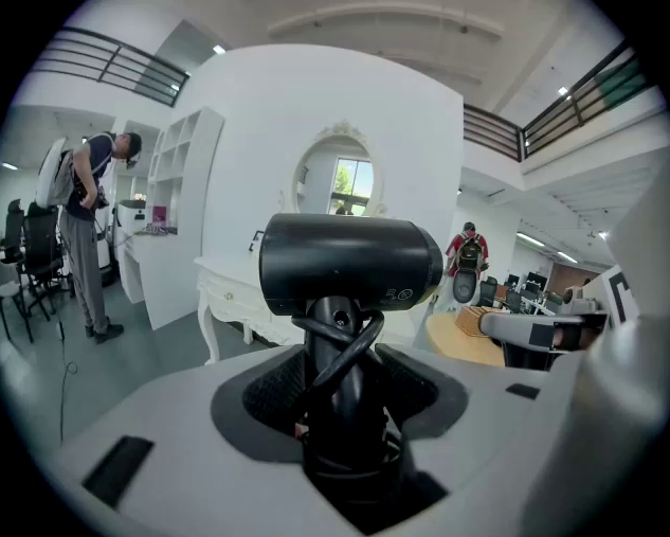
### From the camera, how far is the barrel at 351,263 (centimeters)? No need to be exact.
10 cm

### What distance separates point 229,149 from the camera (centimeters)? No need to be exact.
101 cm

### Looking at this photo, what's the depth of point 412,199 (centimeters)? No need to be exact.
74 cm

